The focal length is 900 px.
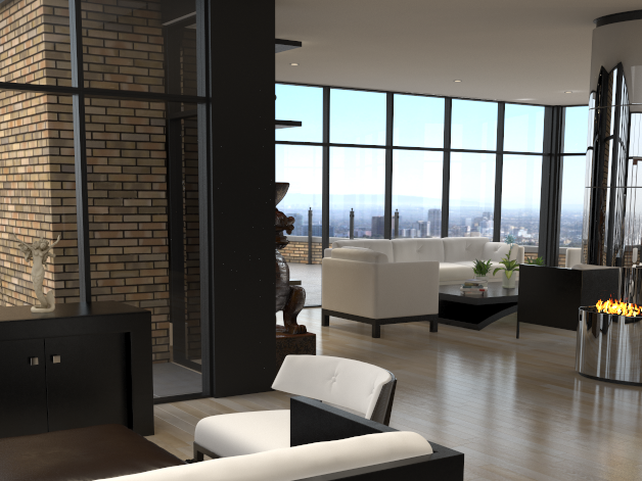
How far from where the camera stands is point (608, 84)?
681 centimetres

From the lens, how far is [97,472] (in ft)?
9.95

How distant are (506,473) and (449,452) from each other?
240 centimetres

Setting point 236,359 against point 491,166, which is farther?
point 491,166

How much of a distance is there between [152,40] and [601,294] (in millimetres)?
3884

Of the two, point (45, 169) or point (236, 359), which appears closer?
point (45, 169)

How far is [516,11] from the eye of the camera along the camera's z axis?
266 inches

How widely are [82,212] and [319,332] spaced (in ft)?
13.2

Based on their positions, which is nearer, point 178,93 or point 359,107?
point 178,93

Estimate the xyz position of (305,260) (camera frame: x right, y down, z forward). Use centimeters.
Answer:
(-20, 26, 1138)

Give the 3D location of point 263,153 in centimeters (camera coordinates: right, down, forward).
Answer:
(-40, -59, 635)

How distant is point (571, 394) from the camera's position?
6399 mm

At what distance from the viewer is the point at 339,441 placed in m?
2.22

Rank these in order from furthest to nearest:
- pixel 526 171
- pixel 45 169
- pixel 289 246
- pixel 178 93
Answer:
pixel 526 171, pixel 289 246, pixel 178 93, pixel 45 169

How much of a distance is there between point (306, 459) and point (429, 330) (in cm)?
738

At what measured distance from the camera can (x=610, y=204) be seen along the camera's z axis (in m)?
6.79

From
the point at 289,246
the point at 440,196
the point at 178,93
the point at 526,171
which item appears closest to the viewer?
the point at 178,93

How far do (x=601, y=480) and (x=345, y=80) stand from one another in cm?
720

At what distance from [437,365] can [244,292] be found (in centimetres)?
205

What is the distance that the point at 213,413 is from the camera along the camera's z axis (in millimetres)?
5800

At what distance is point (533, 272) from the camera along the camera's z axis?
879cm

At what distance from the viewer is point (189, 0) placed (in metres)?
6.12

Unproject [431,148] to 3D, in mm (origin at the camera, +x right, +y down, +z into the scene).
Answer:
(1494, -1222, 12319)
